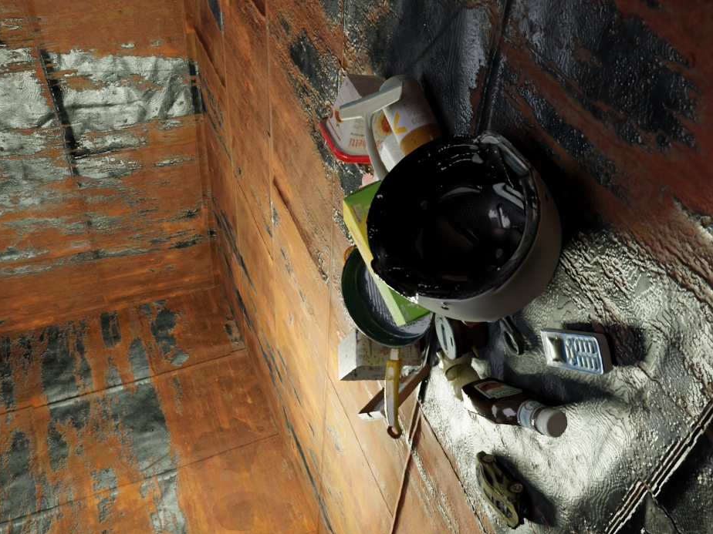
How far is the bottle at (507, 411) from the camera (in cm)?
99.0
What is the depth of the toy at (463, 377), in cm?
113.8
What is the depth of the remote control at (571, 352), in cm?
87.2
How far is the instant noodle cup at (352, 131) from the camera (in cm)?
121.8
